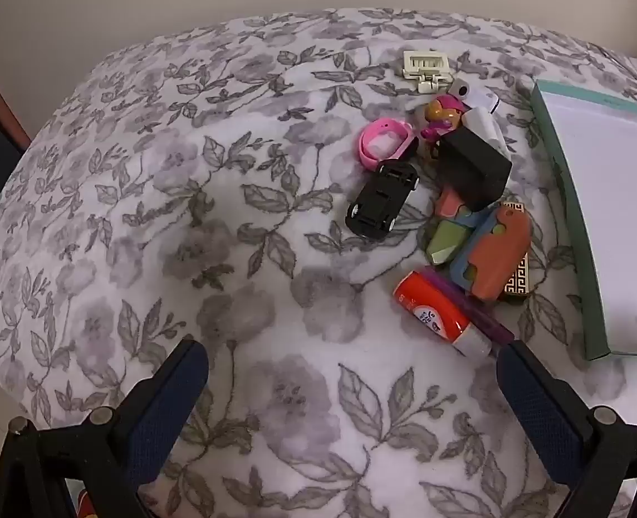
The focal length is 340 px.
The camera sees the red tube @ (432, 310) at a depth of 8 inches.
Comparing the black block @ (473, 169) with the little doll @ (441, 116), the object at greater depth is the little doll.
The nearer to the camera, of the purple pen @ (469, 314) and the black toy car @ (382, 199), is the purple pen.
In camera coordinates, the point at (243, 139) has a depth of 13 inches.
